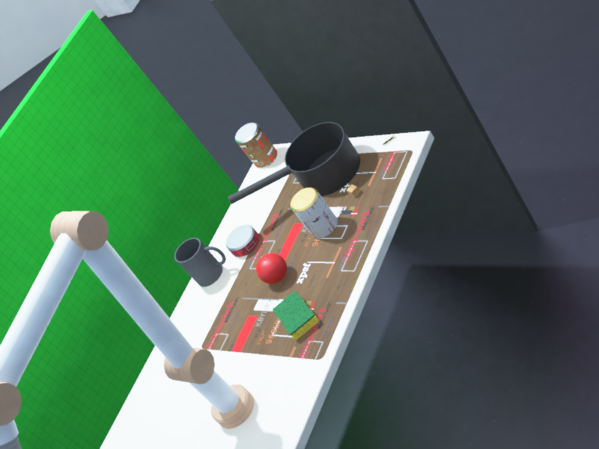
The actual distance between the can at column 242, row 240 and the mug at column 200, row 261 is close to twelve centimetres.
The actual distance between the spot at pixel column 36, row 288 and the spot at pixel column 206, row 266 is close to seventy-four centimetres.
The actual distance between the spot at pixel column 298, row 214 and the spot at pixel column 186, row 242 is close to thirty-three centimetres.
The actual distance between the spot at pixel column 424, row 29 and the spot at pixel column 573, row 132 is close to eighty-nine centimetres.
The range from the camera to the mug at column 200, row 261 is two hundred thirty-eight centimetres.
